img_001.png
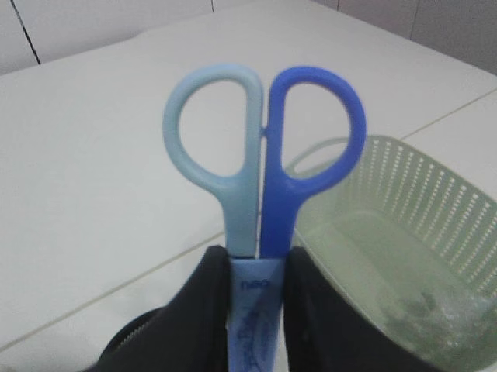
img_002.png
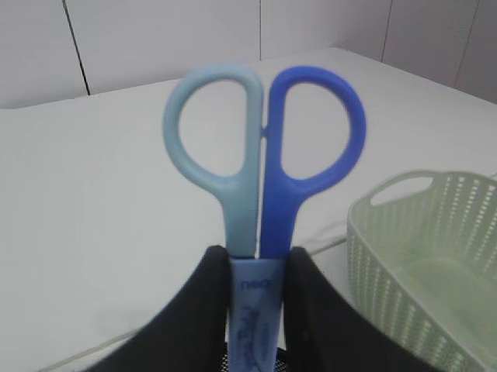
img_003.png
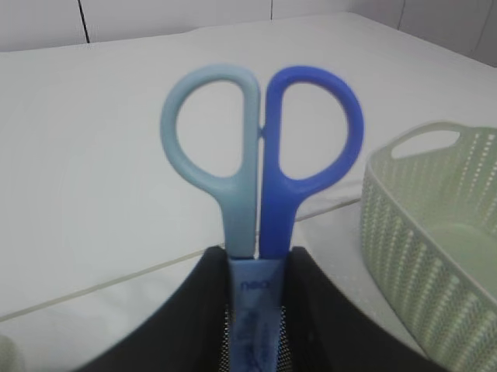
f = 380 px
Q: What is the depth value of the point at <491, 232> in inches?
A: 13
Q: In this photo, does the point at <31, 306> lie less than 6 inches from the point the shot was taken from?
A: no
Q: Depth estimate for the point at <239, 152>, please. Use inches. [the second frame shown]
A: 22
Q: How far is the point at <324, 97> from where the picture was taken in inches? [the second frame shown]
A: 29
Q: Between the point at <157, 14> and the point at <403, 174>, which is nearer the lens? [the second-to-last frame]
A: point at <403, 174>
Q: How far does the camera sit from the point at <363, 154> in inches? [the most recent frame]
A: 17
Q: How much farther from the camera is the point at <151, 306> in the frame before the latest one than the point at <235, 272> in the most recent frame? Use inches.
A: 9
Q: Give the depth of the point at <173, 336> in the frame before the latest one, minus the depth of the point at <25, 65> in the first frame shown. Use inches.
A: -27
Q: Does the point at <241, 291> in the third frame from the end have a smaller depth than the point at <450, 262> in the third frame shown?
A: yes
